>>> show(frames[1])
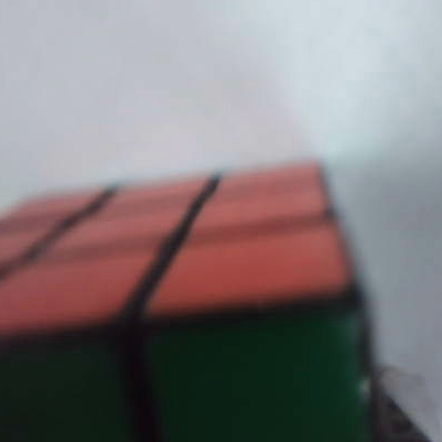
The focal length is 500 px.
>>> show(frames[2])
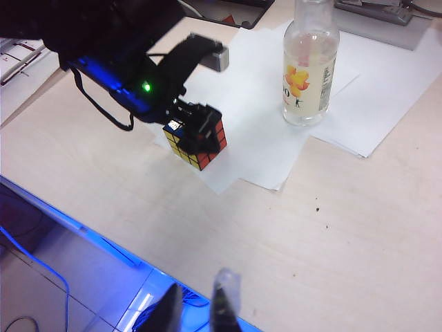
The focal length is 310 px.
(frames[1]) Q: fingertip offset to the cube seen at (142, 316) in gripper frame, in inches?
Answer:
Head 0.0 inches left, 1.8 inches up and 1.0 inches back.
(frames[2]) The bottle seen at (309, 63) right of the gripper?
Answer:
Yes.
